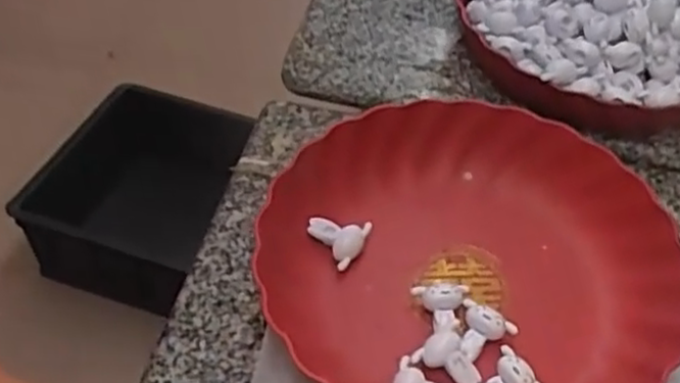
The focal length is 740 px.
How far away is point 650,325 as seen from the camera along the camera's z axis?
1.357 feet

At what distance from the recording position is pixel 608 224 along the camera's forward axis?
0.468 metres

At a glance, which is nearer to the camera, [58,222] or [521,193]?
[521,193]

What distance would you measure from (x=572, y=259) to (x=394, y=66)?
0.222 meters

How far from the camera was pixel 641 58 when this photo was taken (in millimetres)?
516

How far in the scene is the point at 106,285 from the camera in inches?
52.36

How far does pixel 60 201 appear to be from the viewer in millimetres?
1289

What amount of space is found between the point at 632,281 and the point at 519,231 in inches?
3.29

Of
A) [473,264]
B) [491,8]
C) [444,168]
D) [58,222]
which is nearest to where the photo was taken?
[473,264]

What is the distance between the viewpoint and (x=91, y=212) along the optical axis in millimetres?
1275

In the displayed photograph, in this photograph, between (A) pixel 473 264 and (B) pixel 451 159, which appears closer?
(A) pixel 473 264

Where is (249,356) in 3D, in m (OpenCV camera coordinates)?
(-0.051, 0.094, 0.418)

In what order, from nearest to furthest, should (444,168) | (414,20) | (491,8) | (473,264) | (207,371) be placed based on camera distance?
(207,371) → (473,264) → (444,168) → (491,8) → (414,20)

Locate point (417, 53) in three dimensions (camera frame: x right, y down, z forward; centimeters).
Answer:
(6.4, -11.4, 61.2)

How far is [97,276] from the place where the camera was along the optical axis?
1.314 meters

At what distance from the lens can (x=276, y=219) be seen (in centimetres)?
45.0

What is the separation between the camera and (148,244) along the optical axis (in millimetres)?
1223

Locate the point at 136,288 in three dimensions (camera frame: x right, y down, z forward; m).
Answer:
(-0.350, 0.168, 1.293)

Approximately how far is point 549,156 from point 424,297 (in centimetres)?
14.4

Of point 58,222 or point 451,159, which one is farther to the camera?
point 58,222

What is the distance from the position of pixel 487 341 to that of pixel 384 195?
0.126 m

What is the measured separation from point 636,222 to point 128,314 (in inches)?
42.83

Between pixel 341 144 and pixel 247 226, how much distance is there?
0.081 m
